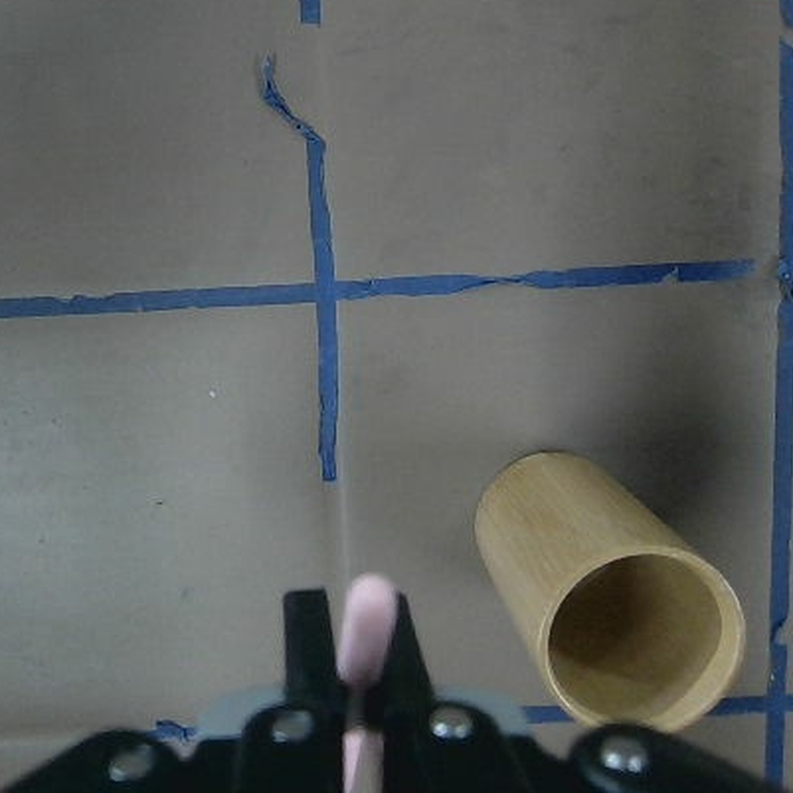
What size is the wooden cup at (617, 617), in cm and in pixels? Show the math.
Actual size ~ 14.3 cm
Endpoints: (488, 488), (709, 709)
Size in pixels = sqrt((709 - 488)**2 + (709 - 488)**2) = 313 px
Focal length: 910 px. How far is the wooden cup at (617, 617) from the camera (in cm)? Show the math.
Distance = focal length * actual size / size in pixels = 910 * 14.3 / 313 = 41.6 cm
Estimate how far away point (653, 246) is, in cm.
46.6
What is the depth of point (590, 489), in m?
0.42
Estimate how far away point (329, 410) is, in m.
0.48
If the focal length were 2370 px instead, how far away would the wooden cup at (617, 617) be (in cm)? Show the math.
Distance = focal length * actual size / size in pixels = 2370 * 14.3 / 313 = 108.3 cm
